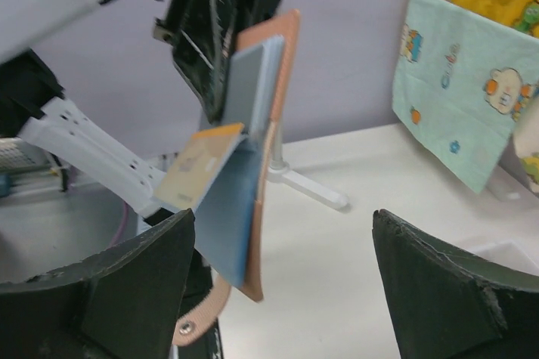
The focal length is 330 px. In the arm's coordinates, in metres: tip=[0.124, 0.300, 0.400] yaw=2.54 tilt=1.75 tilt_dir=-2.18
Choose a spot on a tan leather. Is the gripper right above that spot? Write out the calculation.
Tan leather: at (282, 26)
Spot straight below the gripper: below the image
Error right in the image: about 0.002 m
Error up in the image: about 0.079 m
Image right, in the arm's axes = (cos(yaw), sin(yaw)) = (cos(2.54), sin(2.54)) = (-0.824, 0.566)
Image up, in the arm's axes = (-sin(yaw), cos(yaw)) = (-0.566, -0.824)
Move = error right * image right + error up * image up = 0.002 * (-0.824, 0.566) + 0.079 * (-0.566, -0.824) = (-0.046, -0.064) m
New position = tip + move = (0.124, 0.300) + (-0.046, -0.064) = (0.078, 0.236) m
Length of the move = sqrt((-0.046)^2 + (-0.064)^2) = 0.079 m
Lined up (within 0.02 m)? 0.079 >= 0.02, so no
